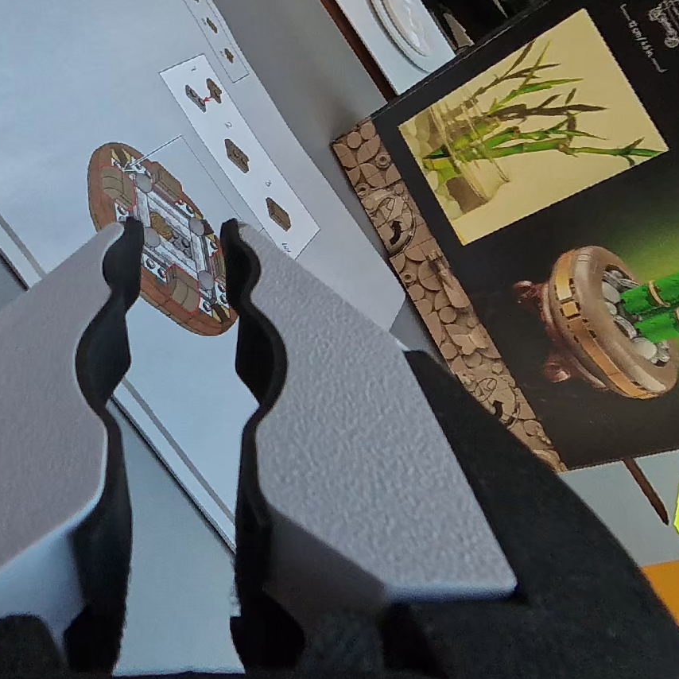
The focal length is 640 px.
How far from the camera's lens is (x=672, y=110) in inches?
10.56

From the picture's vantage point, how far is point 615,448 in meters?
0.32

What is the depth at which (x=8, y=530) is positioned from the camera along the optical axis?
0.07 metres

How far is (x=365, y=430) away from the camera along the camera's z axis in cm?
8.6

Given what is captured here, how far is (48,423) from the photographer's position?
3.05 inches

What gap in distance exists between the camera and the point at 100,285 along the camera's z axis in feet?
0.34

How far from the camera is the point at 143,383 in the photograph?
0.18 m

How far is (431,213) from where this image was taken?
1.035 ft

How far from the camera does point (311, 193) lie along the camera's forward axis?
11.58 inches
